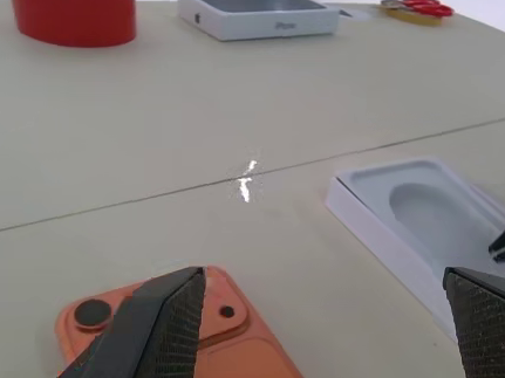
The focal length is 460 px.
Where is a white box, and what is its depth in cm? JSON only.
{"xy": [231, 16], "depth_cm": 51.2}
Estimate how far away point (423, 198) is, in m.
0.31
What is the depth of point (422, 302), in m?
0.24
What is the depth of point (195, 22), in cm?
53.6
